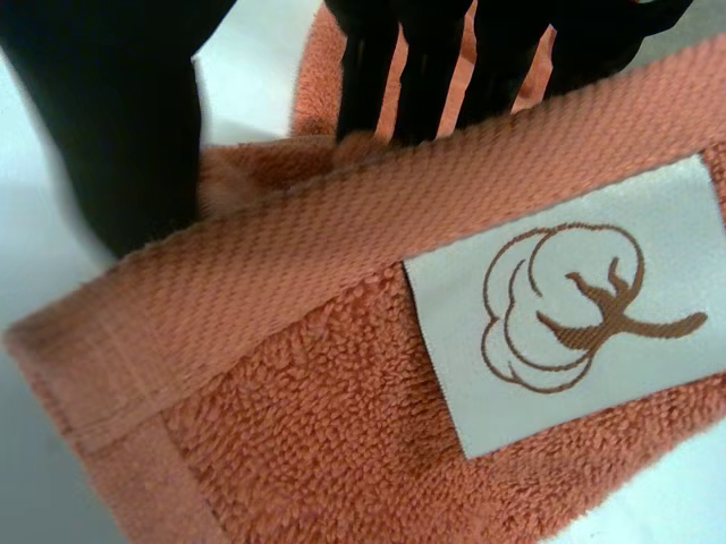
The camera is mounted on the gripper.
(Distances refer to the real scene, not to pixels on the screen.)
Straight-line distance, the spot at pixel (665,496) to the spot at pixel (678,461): 50 millimetres.
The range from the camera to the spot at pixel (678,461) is 291 millimetres.
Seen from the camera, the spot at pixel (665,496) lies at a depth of 255 millimetres.
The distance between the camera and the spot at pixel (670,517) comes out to 248 millimetres.
